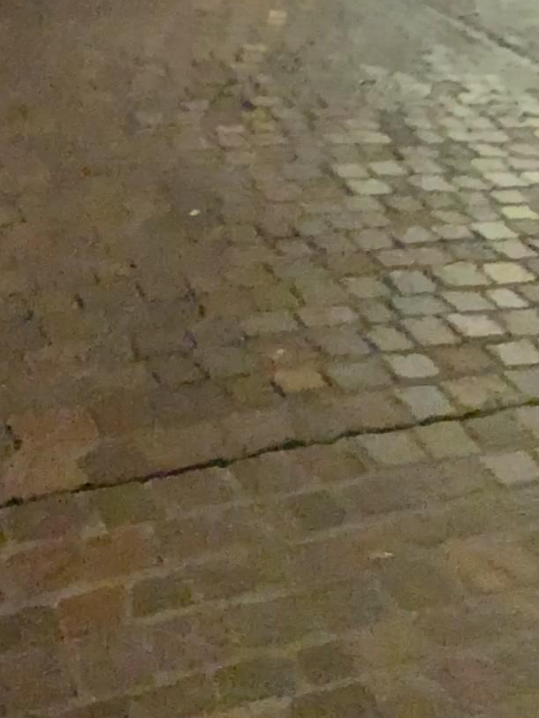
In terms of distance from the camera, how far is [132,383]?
2.54 m

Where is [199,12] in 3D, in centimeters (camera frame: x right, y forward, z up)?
(-25, 474, 118)

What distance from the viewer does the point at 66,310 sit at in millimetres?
2758

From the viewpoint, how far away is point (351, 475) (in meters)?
2.33

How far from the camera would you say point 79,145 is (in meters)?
3.55

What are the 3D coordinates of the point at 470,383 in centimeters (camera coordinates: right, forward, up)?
(37, 262, -4)

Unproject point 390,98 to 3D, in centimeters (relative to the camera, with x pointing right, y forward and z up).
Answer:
(36, 414, 77)

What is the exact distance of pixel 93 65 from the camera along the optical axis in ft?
13.5

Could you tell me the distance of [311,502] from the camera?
226 cm

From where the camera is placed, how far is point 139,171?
134 inches

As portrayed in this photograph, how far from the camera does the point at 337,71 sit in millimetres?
4313

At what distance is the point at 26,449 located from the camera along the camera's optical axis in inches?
92.0
